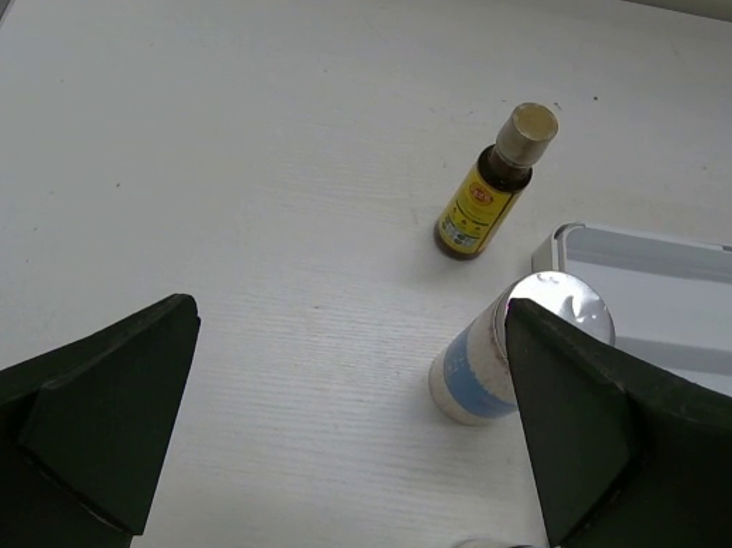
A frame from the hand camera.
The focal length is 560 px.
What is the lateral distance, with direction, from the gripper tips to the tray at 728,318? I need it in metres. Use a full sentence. The lateral shift required before the jaws line up with the tray at 728,318 is 0.299 metres to the right.
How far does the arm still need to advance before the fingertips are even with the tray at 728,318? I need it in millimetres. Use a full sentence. The tray at 728,318 lies ahead of the gripper tips, along the gripper axis, by 160 millimetres.
